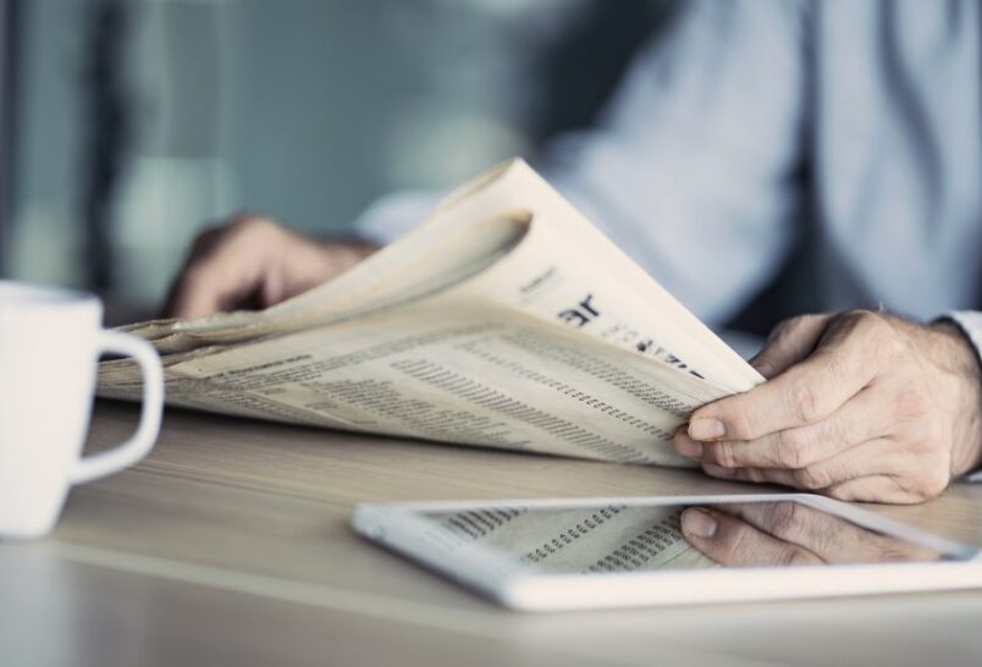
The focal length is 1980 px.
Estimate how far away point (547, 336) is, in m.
0.869
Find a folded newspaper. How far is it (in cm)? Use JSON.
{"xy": [465, 341], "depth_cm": 87.4}
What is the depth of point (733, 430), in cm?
94.0
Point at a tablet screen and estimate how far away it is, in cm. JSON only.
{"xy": [669, 538], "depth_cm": 79.7}
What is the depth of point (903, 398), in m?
1.000
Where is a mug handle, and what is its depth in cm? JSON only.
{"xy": [145, 415], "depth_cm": 77.8}
